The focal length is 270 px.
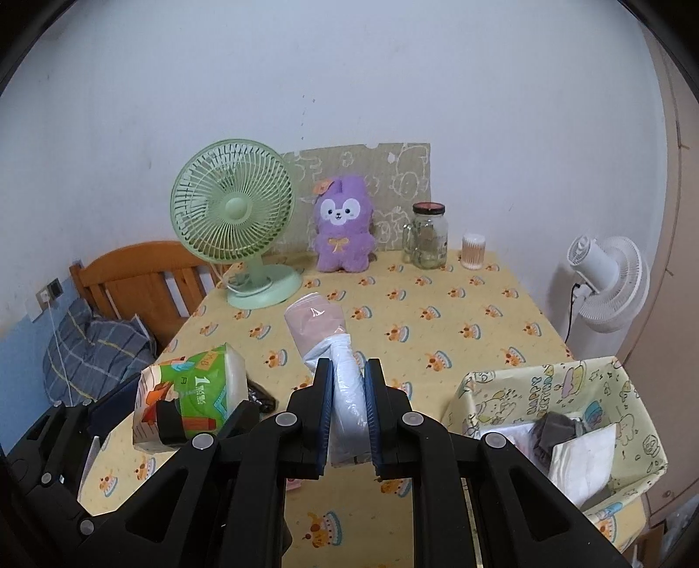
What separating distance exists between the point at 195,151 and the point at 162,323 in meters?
0.644

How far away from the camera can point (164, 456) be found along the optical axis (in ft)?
0.781

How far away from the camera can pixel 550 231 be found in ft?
2.006

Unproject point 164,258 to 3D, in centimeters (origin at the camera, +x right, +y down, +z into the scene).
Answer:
(-58.6, -13.0, 71.3)

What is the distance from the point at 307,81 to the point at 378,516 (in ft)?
2.555

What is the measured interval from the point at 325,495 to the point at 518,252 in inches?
29.91

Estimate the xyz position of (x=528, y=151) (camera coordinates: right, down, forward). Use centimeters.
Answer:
(47.5, -38.9, 50.8)

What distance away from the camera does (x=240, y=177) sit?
368mm

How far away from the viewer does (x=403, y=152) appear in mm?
561

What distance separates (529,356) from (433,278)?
10.81 inches

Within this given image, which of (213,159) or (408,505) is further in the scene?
(213,159)

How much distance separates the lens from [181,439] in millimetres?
103

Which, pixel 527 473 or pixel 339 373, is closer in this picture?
pixel 527 473

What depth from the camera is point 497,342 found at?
1.195 ft

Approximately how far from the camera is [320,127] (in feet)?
1.774

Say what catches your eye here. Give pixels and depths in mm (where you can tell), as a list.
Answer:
- purple plush (343, 232): 571 mm
- green desk fan (236, 219): 384 mm
- cotton-swab tub (474, 251): 553 mm
- white fan (607, 280)
- yellow printed fabric bin (629, 393)
- clear plastic bag (332, 350)

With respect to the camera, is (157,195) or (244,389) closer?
(244,389)

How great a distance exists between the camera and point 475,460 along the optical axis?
62mm
